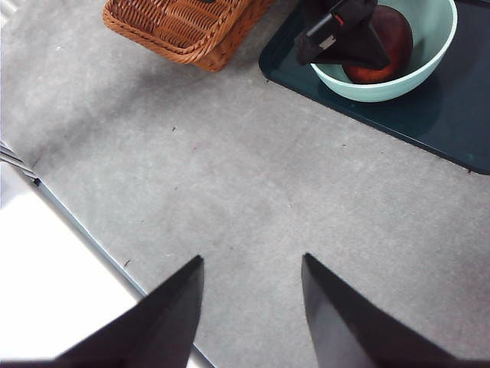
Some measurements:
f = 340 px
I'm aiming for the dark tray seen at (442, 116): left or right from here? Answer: right
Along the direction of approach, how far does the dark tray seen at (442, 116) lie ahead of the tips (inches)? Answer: roughly 7.7 inches
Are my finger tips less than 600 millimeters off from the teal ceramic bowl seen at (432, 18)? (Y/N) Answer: Y
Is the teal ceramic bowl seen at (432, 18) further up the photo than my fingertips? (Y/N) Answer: Y
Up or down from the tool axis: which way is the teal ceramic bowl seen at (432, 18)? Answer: up
